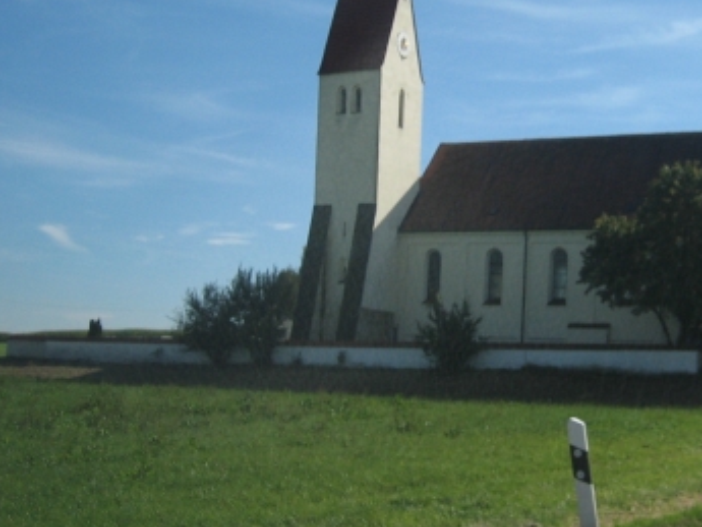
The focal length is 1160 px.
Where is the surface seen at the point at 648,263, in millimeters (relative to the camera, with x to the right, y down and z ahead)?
(10594, 24, 40647)

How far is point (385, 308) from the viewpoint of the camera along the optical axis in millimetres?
54130

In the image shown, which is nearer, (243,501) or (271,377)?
(243,501)

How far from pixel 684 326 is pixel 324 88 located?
21.7 metres

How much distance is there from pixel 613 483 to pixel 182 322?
3358 cm

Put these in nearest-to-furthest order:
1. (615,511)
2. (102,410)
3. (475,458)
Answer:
(615,511) < (475,458) < (102,410)

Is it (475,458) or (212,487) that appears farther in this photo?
(475,458)

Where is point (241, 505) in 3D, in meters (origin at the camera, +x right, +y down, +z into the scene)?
(-1.29, 2.89, 14.27)

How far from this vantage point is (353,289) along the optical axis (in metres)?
51.4

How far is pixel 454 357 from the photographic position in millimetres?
42803

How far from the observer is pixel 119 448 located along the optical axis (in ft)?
65.6

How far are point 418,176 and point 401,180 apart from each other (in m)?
1.67

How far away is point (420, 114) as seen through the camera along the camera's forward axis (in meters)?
55.8

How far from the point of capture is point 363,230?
5244 centimetres

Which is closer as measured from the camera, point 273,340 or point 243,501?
point 243,501

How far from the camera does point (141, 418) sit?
84.7 ft

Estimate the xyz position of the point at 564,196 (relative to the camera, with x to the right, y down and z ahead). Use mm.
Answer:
(9736, -3047, 52181)

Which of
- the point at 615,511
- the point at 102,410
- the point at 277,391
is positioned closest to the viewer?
the point at 615,511

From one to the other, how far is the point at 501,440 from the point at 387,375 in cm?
2001

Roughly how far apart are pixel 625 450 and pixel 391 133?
110 feet

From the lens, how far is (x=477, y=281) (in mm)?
52904

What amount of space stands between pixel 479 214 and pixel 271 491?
38927 millimetres

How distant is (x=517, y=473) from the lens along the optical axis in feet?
58.9
